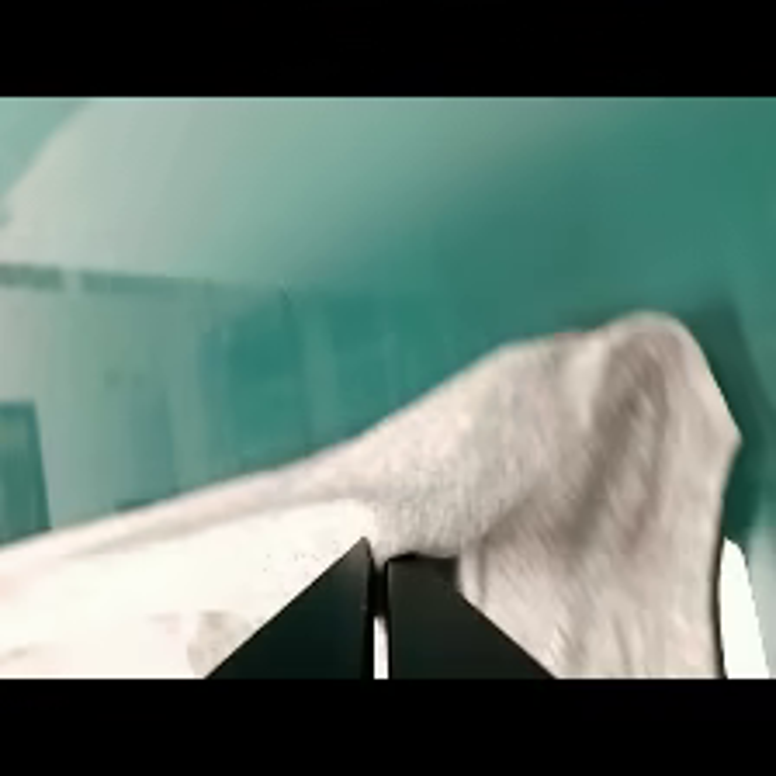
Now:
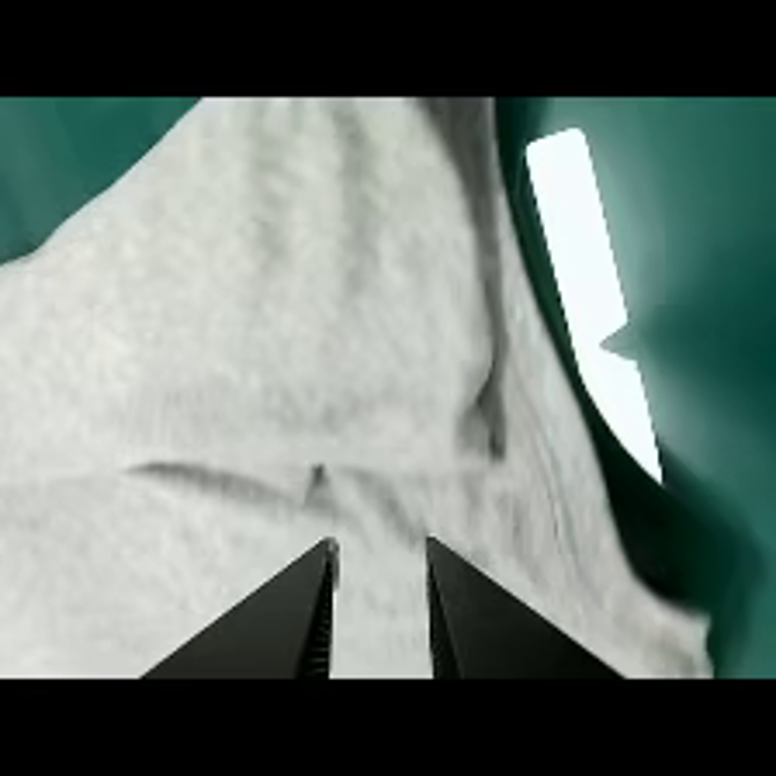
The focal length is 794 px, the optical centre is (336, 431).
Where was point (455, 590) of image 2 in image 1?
on the gripper
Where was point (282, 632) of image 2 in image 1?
on the gripper
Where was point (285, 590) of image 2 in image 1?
on the gripper
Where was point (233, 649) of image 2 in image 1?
on the gripper
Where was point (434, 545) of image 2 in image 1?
on the gripper
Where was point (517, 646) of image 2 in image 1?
on the gripper
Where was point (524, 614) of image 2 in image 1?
on the gripper
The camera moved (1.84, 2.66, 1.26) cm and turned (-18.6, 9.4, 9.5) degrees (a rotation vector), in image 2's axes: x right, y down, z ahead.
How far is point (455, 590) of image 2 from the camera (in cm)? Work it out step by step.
In image 1: it moves with the camera, so can't triangulate
Depth by eye ~ 16.2 cm
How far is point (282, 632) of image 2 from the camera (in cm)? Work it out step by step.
In image 1: it moves with the camera, so can't triangulate
Depth by eye ~ 14.3 cm
